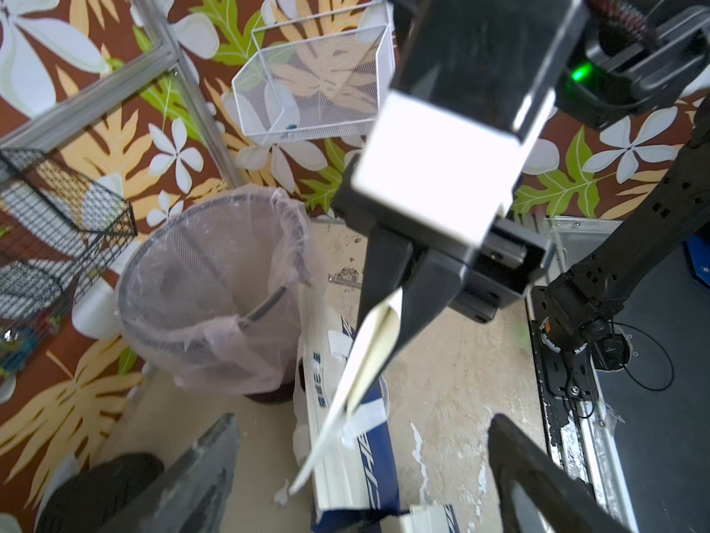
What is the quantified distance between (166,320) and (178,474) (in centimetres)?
40.3

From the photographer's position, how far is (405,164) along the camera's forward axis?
0.063 metres

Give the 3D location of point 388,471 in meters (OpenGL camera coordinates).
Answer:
(0.039, -0.219, -0.342)

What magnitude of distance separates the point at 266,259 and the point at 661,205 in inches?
20.77

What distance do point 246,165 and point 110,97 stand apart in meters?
0.327

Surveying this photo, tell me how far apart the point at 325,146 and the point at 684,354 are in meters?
0.762

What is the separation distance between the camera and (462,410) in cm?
48.0

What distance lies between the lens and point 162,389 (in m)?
0.584

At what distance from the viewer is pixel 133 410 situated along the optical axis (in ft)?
1.892

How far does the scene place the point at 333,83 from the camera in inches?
23.04

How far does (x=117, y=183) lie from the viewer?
548 millimetres

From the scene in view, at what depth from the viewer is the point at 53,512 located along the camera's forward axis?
0.423 m

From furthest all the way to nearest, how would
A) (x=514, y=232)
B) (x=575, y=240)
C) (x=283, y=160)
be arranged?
(x=283, y=160) > (x=575, y=240) > (x=514, y=232)

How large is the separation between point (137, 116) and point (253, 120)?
0.215m

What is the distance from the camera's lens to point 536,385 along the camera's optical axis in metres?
0.487

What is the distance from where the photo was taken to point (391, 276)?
0.132 metres

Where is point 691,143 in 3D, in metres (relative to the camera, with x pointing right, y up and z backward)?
(0.340, 0.116, -0.291)

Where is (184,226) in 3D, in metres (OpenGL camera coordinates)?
(-0.254, 0.056, -0.453)

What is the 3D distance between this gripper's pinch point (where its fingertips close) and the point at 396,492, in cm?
31.7

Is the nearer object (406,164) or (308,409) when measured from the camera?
(406,164)

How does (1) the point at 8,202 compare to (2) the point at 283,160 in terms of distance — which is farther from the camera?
(2) the point at 283,160

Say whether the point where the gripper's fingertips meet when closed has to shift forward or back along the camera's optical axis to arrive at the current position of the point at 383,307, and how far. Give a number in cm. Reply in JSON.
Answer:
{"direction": "forward", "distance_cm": 3.4}

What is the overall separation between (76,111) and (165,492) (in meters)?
0.601

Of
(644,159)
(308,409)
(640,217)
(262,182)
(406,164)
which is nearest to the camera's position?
(406,164)

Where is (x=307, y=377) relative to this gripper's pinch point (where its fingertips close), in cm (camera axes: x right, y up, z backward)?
(-4.4, -4.2, -17.0)

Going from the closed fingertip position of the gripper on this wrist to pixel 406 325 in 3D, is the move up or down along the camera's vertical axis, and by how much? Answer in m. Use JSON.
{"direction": "up", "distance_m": 0.026}

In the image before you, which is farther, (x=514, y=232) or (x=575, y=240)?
(x=575, y=240)
